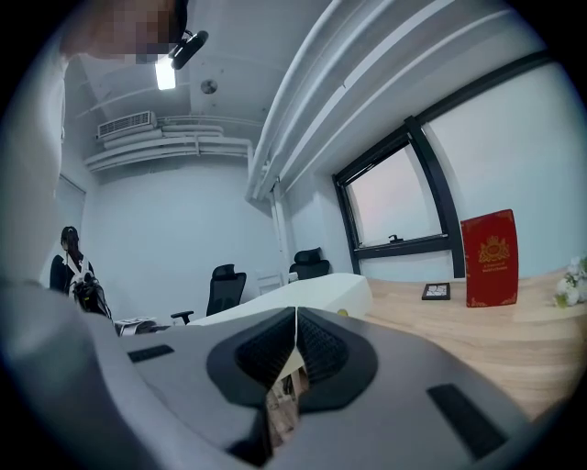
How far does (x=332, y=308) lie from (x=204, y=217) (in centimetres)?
219.9

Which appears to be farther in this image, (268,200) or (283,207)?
(268,200)

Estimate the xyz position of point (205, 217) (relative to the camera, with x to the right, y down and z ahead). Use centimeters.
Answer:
(-133.0, -26.6, 184.6)

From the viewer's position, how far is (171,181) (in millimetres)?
1682

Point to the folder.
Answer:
(492,261)

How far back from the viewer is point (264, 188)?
1852mm

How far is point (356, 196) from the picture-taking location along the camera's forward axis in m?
1.324

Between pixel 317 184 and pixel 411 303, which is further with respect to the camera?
pixel 317 184

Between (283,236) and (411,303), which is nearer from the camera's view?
(411,303)

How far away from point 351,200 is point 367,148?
1.760ft

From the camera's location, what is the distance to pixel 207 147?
169.1cm

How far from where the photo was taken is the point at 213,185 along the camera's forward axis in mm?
1966

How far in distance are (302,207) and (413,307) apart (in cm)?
148.8

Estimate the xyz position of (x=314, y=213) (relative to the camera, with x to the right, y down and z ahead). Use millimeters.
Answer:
(204, -233, 1480)

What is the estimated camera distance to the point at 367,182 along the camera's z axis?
3.855 ft

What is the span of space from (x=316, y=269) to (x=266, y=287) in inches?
41.67

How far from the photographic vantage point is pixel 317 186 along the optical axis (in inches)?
53.20

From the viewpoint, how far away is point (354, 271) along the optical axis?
1.323m
